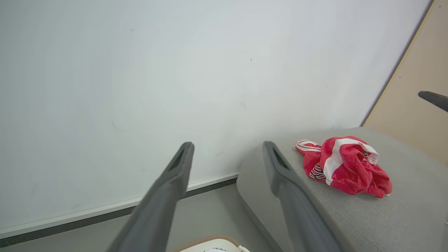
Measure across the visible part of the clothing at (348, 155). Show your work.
Physical size ≈ 14.8 cm
Edge pixels: (336, 188), (356, 137)
Size in pixels = √((356 - 336)² + (188 - 137)²) = 55 px
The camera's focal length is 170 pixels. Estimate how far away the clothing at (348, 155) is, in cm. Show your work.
Distance = focal length × physical size / size in pixels = 170 × 14.8 / 55 = 45.7 cm
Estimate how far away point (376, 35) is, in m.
0.891
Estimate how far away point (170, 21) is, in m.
0.405
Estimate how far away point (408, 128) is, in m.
1.120
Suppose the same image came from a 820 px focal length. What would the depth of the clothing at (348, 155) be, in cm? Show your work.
Distance = focal length × physical size / size in pixels = 820 × 14.8 / 55 = 220.7 cm
